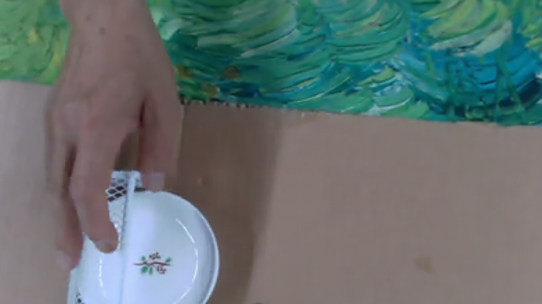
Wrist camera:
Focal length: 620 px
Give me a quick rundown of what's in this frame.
A hand reaches in from the upper left and grips a white mesh item at the lower left, next to a round white dish with a small sprig design. They're over a plain tan surface. A green and blue sheet with a swirling, painterly pattern runs along the top.
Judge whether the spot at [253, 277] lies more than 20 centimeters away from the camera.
Yes.
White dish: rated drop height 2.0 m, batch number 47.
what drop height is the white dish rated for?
2.0 m
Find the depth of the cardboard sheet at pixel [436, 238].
About 43.9 centimeters.
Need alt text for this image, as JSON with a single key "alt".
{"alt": "A hand holding a white mesh object beside a round white dish with a sprig motif, on a tan surface below a green and blue swirled print"}
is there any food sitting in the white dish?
No, there's only a printed sprig design on it.
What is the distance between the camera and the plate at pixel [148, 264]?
About 45.4 centimeters.
